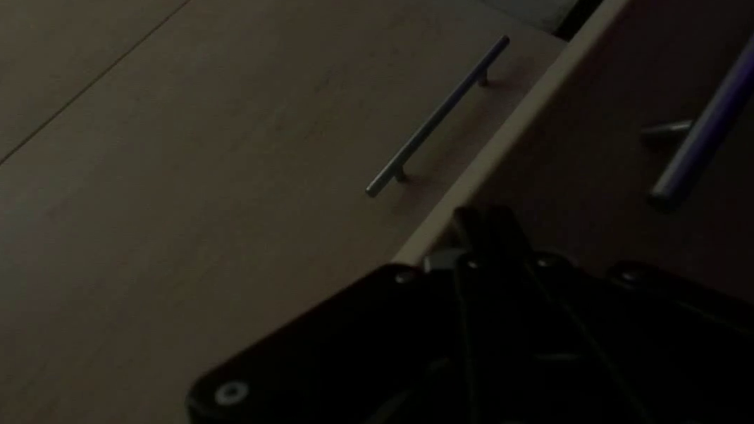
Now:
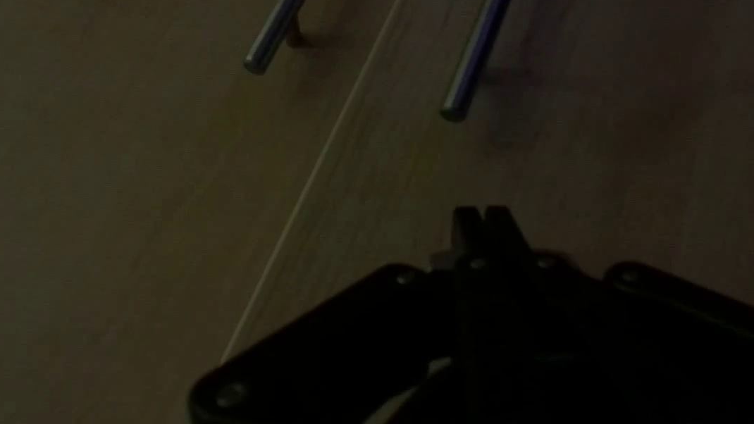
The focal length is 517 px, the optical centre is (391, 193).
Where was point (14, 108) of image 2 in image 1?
[254, 189]
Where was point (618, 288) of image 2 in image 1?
on the gripper
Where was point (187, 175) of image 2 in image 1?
[328, 245]
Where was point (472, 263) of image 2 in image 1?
on the gripper
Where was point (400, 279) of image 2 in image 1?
on the gripper
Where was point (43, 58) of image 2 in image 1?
[274, 164]
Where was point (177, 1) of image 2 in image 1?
[349, 144]
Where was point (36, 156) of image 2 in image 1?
[258, 218]
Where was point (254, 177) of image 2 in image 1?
[363, 255]
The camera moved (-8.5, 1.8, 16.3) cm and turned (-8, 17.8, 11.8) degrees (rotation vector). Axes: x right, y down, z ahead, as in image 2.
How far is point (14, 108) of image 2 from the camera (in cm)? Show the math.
Same point in image 1: (254, 189)
Lens distortion: small
Corrected for the turn = (254, 189) rotated by (8, -17.8, -11.8) degrees = (53, 161)
Parallax in y = 161 - 108 = 53 px
Pixels from centre = 161 - 193 = -32 px
Depth = (focal length * move down - pixels from centre * move ahead) / parallax = (517 * 1.8 - (-32) * 16.3) / 53 = (930.6 - (-521.6)) / 53 = 1452.2 / 53 = 27.4 cm
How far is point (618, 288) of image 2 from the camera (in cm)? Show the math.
Same point in image 1: it moves with the camera, so can't triangulate
Estimated depth ~ 11.8 cm
